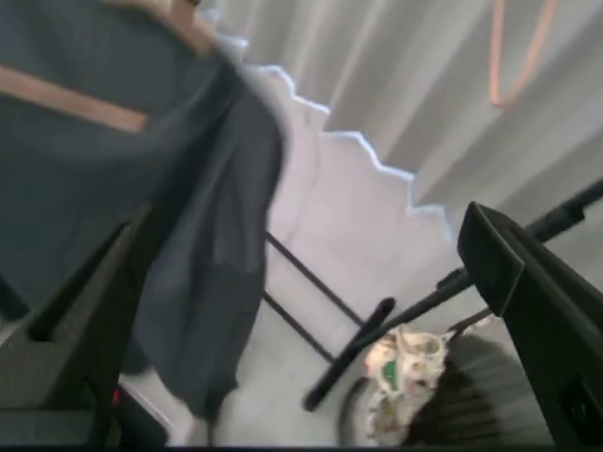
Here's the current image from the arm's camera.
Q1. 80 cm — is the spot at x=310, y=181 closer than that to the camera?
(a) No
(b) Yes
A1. (a) No

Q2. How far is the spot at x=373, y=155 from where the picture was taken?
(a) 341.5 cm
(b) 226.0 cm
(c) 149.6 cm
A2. (c) 149.6 cm

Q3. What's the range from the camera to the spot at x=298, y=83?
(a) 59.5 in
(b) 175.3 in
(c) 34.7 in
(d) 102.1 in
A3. (a) 59.5 in

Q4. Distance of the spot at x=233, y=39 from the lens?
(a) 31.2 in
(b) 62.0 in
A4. (b) 62.0 in

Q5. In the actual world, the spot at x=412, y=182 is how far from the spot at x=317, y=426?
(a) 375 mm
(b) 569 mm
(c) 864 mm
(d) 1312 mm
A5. (c) 864 mm

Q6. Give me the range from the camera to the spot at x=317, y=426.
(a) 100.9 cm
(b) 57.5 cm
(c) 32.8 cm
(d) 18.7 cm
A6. (a) 100.9 cm

